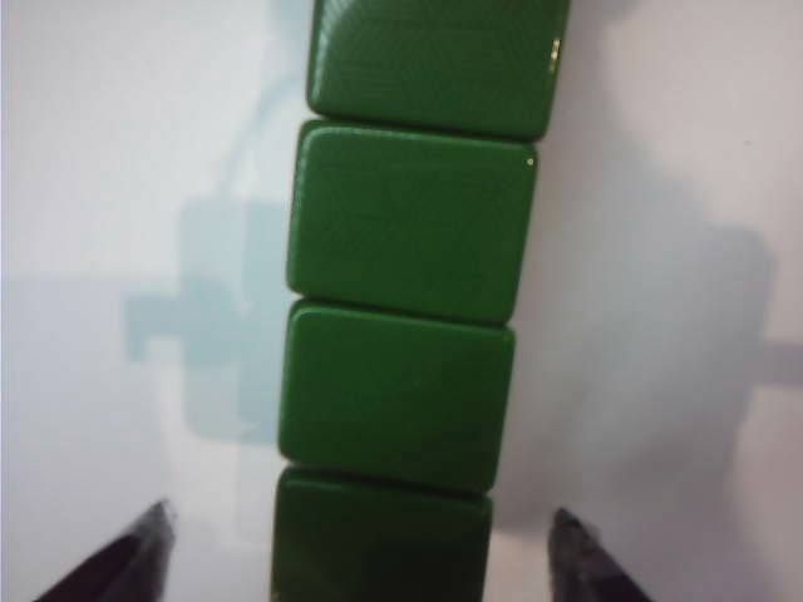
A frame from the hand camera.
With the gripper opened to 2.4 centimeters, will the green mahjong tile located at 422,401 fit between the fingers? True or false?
false
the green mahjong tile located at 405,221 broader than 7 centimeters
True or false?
false
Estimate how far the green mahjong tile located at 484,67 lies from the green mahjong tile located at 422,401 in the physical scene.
Somewhere around 6.1 centimeters.
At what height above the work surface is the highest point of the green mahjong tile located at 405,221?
Its top is 4.5 centimeters up.
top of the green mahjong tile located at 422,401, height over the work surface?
Its top is 4.5 centimeters up.
